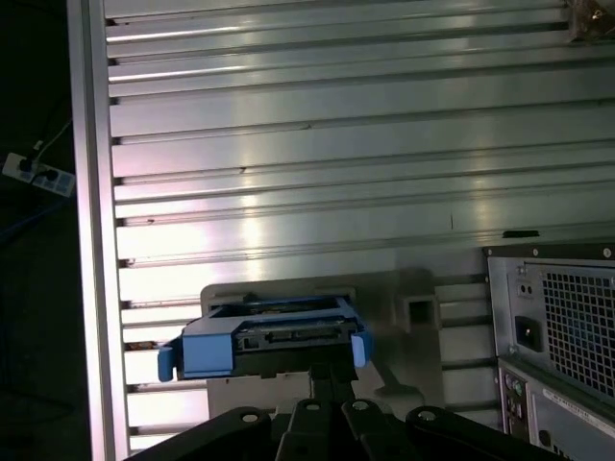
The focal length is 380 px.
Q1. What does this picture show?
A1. A black gripper is at a blue-and-grey drive caddy above a slatted metal table, with a computer case at the right.

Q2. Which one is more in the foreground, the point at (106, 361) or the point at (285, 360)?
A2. The point at (285, 360) is closest.

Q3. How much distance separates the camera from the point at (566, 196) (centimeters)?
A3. Around 36.2 cm.

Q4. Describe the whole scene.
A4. A slatted silver metal table fills most of the view, with a black gripper reaching in from the bottom towards a blue-and-grey drive caddy near a flat grey metal panel. A computer case with a mesh vent and a power socket sits at the lower right. To the left, beyond the table's edge, a white power strip with plugged-in cables lies in a dark area.

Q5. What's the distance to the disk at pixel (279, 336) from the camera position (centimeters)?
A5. It's 20.7 cm away.

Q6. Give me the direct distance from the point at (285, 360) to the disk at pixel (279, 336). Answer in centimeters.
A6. Around 1.3 cm, point to point.

